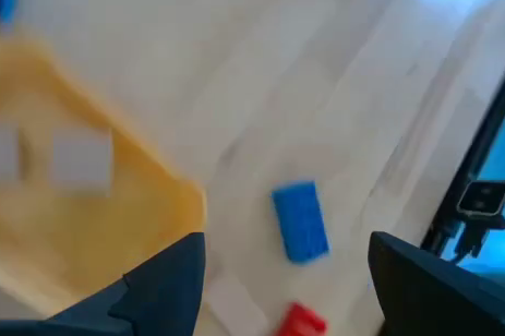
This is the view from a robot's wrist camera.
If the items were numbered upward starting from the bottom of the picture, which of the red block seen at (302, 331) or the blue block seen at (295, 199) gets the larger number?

the blue block

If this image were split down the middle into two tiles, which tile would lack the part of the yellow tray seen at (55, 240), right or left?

right

